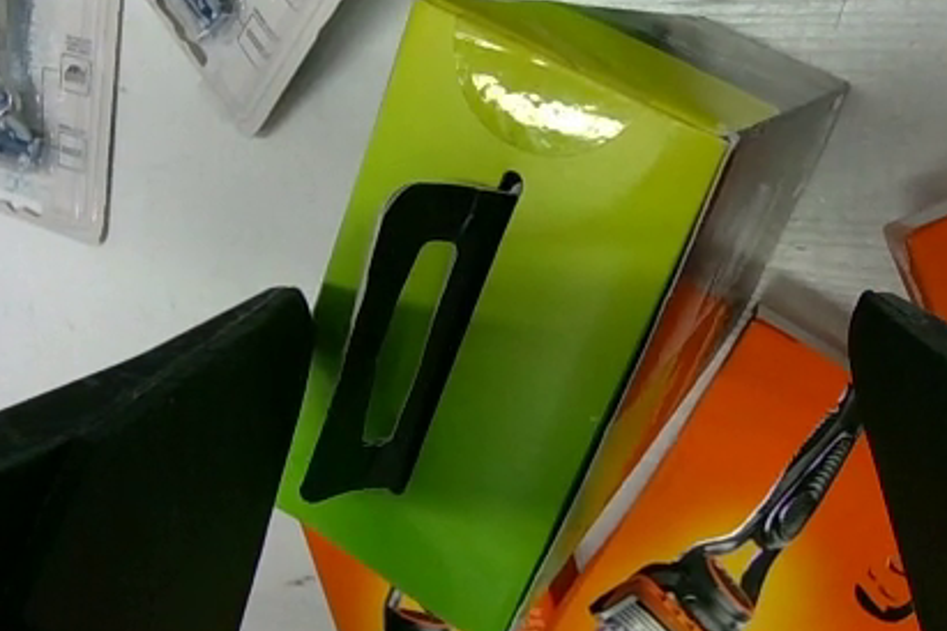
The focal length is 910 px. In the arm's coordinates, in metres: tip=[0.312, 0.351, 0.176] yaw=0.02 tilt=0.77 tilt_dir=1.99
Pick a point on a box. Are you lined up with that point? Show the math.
Box: pixel (517, 369)
Where the gripper would land if lowered straight down: (562, 297)
Offset right in the picture ~ -0.002 m
Offset up in the picture ~ -0.008 m
Picture right, in the arm's axes = (cos(yaw), sin(yaw)) = (cos(0.02), sin(0.02)) = (1.000, 0.020)
Picture up, in the arm's axes = (-sin(yaw), cos(yaw)) = (-0.020, 1.000)
Move = offset right * picture right + offset up * picture up = -0.002 * (1.000, 0.020) + (-0.008) * (-0.020, 1.000) = (-0.002, -0.008) m
Goal = tip + move = (0.312, 0.351) + (-0.002, -0.008) = (0.310, 0.343) m
Length of the move = sqrt((-0.002)**2 + (-0.008)**2) = 0.008 m
Lined up (within 0.02 m)? 0.008 < 0.02, so yes
